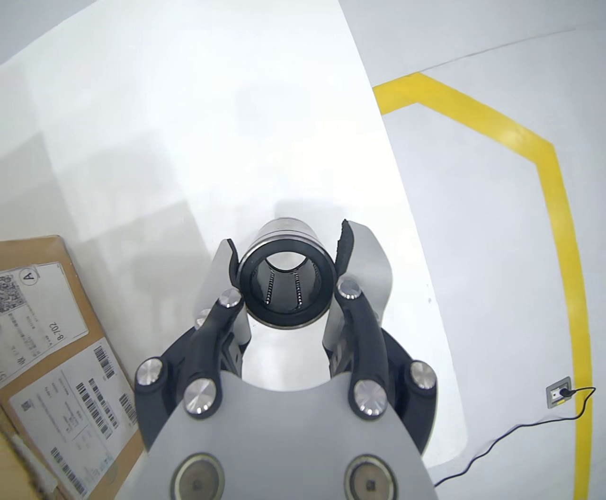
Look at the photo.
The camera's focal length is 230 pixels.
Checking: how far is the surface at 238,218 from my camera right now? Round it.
Roughly 21 cm from the viewpoint.
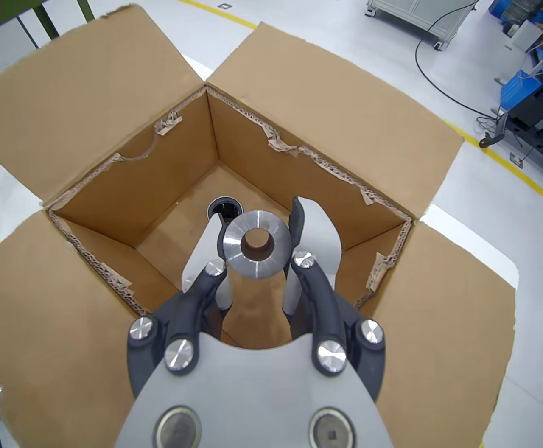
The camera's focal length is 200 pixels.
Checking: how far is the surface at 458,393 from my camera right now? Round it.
Roughly 14 cm from the viewpoint.
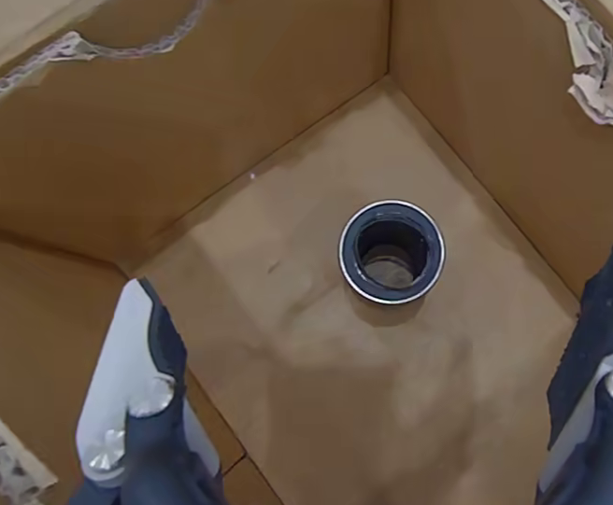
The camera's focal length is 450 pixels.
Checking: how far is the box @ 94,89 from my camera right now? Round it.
Roughly 18 cm from the viewpoint.
